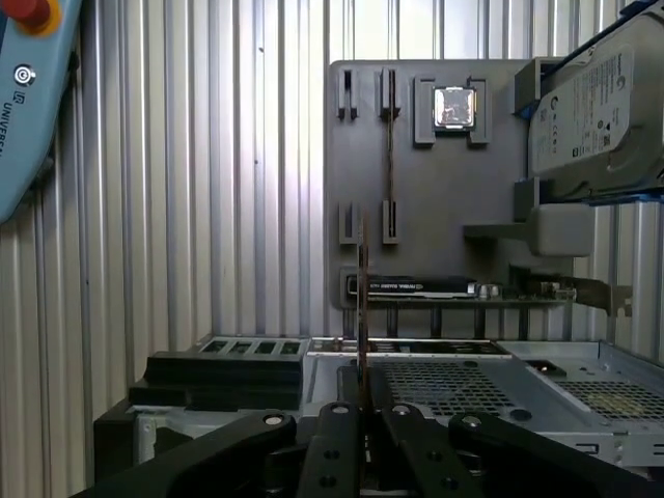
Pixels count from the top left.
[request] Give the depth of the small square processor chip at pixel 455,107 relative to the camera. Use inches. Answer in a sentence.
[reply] It's roughly 13.3 inches from the lens.
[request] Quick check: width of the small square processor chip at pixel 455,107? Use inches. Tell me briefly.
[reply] About 1.4 inches, judging by the image.
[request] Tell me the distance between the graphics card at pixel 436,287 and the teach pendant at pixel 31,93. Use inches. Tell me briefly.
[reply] About 13.6 inches, straight-line.
